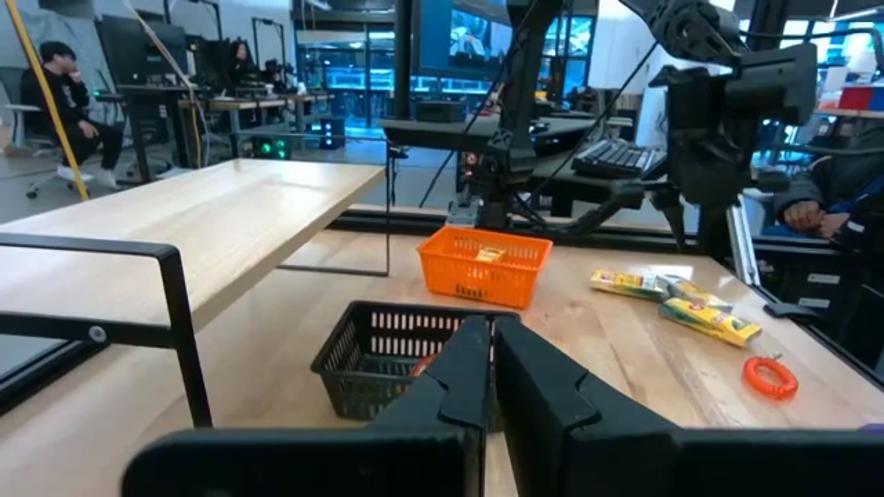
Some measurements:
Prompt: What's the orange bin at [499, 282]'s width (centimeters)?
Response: 14.2 centimeters.

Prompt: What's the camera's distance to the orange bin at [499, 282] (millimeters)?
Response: 536 millimeters.

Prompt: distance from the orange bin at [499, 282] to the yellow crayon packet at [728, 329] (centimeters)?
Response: 25.2 centimeters.

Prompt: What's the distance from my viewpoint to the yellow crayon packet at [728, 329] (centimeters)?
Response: 47.7 centimeters.

